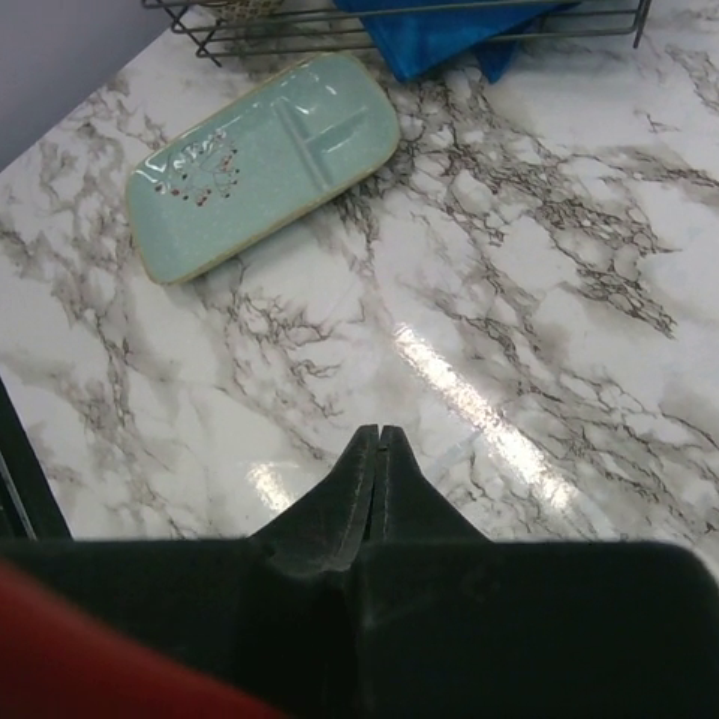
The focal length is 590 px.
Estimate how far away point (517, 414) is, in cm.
34.9
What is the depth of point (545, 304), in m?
0.368
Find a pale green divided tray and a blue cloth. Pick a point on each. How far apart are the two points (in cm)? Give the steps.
Pale green divided tray: pixel (309, 134), depth ≈ 45.7 cm
Blue cloth: pixel (417, 41), depth ≈ 42.3 cm
Offset in the image plane ≈ 10.0 cm
Depth offset = 45.7 - 42.3 = 3.4 cm
Distance = sqrt(offset in the image plane^2 + depth offset^2) = sqrt(10.0^2 + 3.4^2) = 10.6 cm
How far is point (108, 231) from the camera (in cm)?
49.9
